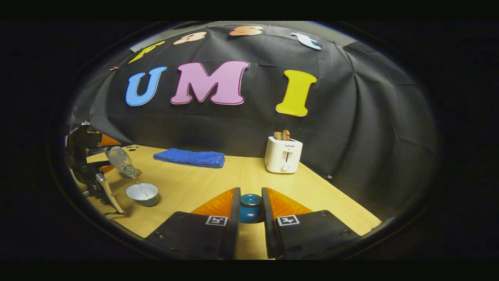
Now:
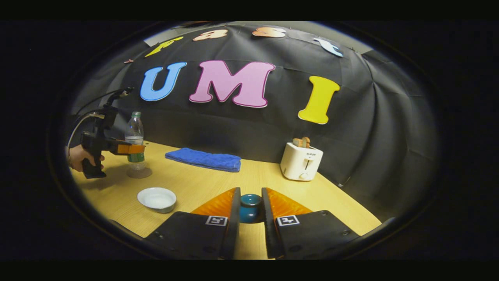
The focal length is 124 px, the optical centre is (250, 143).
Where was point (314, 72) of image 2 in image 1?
[289, 66]
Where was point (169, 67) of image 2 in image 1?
[150, 72]
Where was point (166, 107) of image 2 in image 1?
[150, 110]
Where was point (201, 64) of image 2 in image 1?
[179, 67]
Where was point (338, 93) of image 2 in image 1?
[315, 85]
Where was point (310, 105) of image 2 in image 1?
[287, 98]
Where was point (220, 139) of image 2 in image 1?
[203, 138]
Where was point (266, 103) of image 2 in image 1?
[243, 100]
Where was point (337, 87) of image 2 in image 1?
[313, 79]
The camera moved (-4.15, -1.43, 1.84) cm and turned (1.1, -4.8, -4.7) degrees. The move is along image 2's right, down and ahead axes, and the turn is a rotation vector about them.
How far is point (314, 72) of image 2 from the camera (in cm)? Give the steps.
Match in image 1: (289, 66)
Lens distortion: too large to triangulate
Depth by eye ≈ 49.9 cm
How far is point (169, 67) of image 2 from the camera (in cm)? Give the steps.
Match in image 1: (150, 72)
Lens distortion: too large to triangulate
Depth by eye ≈ 49.4 cm
